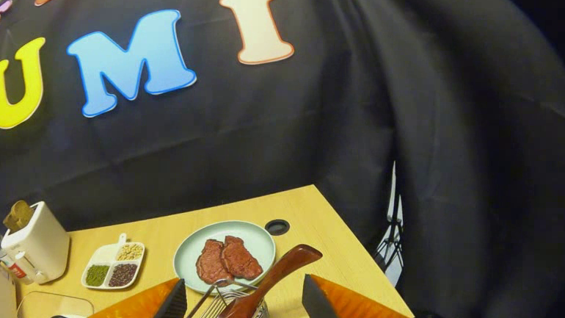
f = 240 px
From the viewpoint of this photo, pixel (253, 39) is 604 millimeters away.
Between pixel (180, 67) and pixel (348, 78), the lens is nearest to pixel (180, 67).
Between pixel (148, 204) and pixel (253, 39), the distance is 648 millimeters.
